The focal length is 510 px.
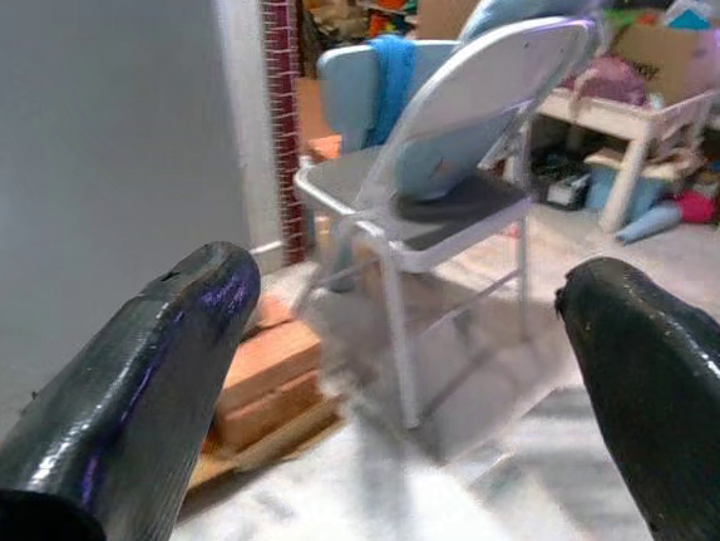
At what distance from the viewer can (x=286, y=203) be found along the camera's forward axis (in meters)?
1.388

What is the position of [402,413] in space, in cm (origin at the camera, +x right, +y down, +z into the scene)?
(8.9, 30.3, 107.5)

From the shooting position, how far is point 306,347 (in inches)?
37.90

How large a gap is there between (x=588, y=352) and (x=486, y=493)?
950 mm

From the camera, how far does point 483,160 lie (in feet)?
3.446

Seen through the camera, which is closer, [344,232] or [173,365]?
[173,365]

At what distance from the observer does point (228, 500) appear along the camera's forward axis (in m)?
0.921

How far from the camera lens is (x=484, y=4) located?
2.515 feet

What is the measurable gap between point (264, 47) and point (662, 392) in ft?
4.131

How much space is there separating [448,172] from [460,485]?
1.937ft

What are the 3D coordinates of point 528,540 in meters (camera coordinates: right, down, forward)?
(0.289, 0.462, 0.867)

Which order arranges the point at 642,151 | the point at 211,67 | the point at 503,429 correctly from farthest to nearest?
the point at 642,151 > the point at 503,429 > the point at 211,67

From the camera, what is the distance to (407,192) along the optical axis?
3.188 ft

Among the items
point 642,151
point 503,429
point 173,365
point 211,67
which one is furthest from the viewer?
point 642,151

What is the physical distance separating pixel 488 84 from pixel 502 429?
2.238ft

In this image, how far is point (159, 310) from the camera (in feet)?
0.223

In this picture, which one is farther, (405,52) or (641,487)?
(405,52)

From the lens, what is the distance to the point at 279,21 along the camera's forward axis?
114.8 cm

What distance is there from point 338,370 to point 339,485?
0.283m

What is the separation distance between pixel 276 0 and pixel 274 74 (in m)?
0.163

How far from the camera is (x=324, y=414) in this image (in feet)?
3.373

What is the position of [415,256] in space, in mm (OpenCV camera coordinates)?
(97, -24, 878)

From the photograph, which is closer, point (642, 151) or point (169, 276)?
point (169, 276)
